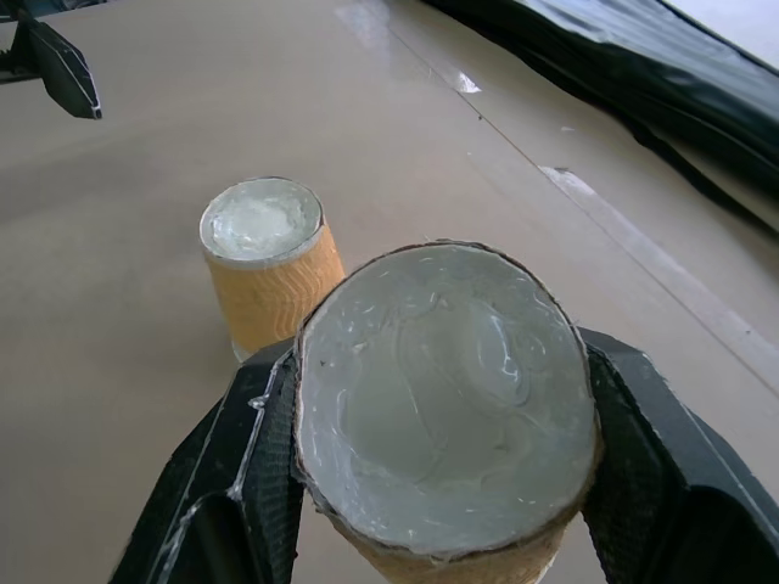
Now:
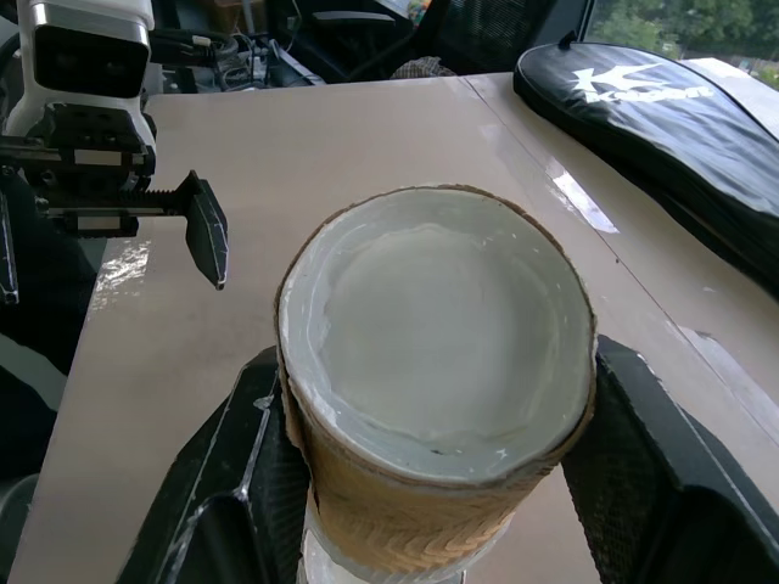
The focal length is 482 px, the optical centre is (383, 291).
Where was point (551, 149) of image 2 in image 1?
[410, 21]
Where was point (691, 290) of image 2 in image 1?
[550, 131]
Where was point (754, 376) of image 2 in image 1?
[606, 196]
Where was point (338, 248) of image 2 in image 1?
moved
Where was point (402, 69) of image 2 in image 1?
out of view
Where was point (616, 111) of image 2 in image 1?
out of view
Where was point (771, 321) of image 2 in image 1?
[620, 146]
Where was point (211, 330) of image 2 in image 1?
[84, 268]
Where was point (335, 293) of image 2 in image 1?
moved
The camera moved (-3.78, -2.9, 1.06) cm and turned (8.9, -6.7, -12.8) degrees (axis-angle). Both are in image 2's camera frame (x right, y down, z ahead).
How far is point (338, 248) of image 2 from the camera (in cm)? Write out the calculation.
Match in image 1: it moved, so can't triangulate
Depth ≈ 8.0 cm
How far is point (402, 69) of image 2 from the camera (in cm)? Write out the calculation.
Match in image 1: out of view, so can't triangulate
Depth ≈ 102.1 cm
